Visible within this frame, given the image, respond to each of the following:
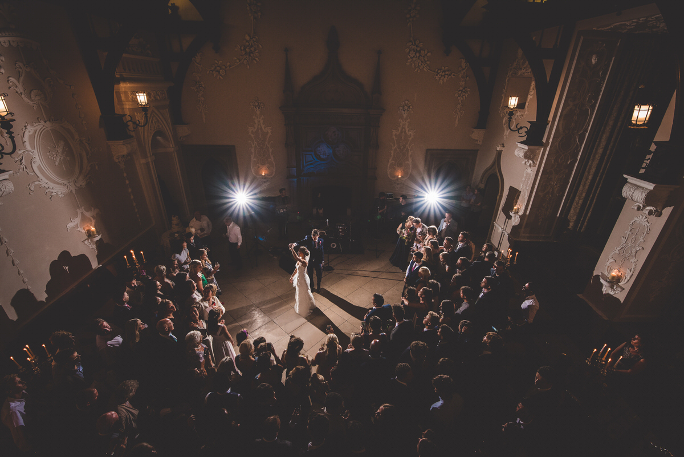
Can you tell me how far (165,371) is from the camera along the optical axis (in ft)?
12.2

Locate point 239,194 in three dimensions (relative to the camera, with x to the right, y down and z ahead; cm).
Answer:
(-340, -112, 980)

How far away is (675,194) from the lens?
3.75m

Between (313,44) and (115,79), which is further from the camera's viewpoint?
(313,44)

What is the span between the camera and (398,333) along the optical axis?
12.8ft

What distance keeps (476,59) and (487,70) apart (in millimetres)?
548

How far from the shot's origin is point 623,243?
4441 mm

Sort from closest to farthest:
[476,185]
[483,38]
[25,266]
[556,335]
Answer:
[25,266], [556,335], [483,38], [476,185]

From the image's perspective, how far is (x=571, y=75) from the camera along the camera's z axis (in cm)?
554

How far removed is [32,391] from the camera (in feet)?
12.2

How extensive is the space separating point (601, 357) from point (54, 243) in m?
8.83

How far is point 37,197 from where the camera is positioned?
4.64 meters

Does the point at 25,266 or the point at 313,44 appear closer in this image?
the point at 25,266

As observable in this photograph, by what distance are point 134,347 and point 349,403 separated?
279 cm

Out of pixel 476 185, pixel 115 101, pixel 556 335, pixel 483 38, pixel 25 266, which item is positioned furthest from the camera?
pixel 476 185

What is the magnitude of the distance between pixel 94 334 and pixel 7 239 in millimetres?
1866

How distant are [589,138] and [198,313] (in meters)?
7.75

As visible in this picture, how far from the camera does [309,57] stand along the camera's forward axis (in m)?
8.41

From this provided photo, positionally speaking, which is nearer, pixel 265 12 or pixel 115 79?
pixel 115 79

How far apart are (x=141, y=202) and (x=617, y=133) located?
1021 cm

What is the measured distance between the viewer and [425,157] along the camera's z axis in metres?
9.61

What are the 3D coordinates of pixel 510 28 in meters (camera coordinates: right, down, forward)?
(3.08, -3.66, 5.40)

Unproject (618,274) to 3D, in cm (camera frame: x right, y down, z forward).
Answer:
(420, 69, 447)
